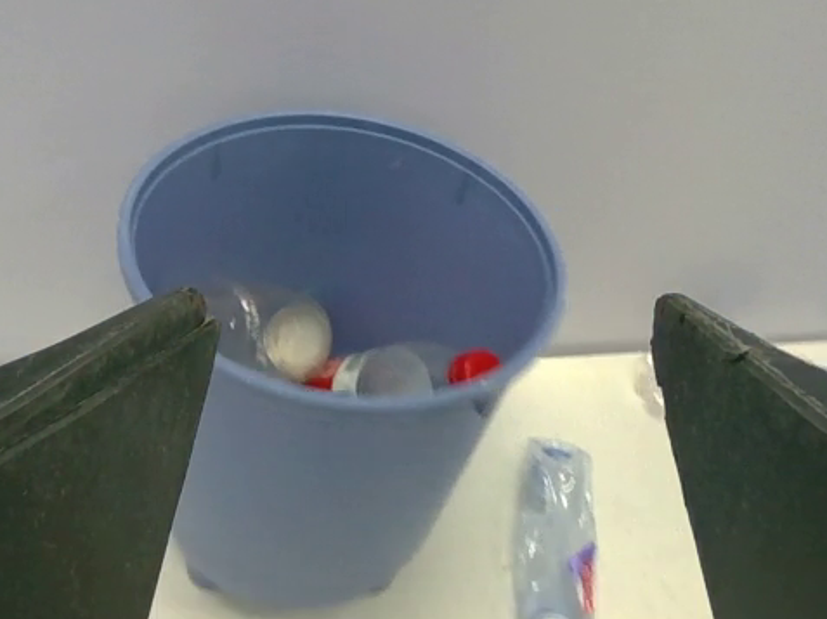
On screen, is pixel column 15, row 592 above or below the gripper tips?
below
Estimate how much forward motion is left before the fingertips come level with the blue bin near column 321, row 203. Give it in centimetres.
26.1
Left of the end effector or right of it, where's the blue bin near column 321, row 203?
left
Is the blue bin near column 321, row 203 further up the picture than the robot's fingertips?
yes
